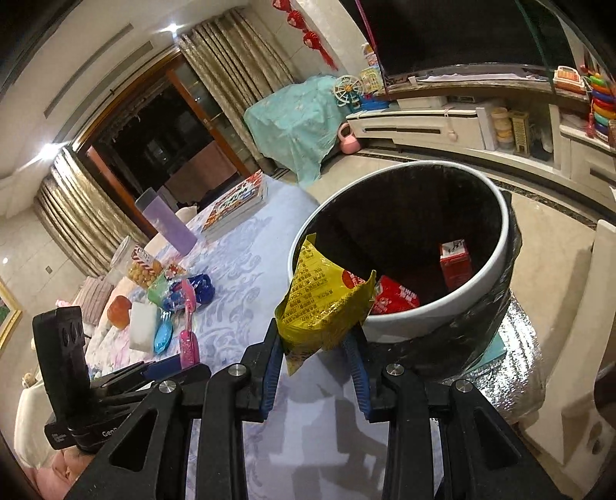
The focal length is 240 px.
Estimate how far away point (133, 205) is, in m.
2.262
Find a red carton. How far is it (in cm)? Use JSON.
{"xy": [456, 265], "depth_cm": 21.2}
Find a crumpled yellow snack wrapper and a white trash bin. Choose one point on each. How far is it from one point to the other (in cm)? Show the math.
Crumpled yellow snack wrapper: pixel (323, 303), depth: about 9.7 cm
White trash bin: pixel (454, 300), depth: about 11.1 cm
Difference across the image: about 7.2 cm
Depth difference = 11.1 - 9.7 = 1.4 cm
Straight-line distance = sqrt(difference across the image^2 + depth difference^2) = sqrt(7.2^2 + 1.4^2) = 7.3 cm
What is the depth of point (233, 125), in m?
2.224
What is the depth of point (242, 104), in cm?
213.3
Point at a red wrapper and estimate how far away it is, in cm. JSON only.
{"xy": [396, 300], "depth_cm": 27.7}
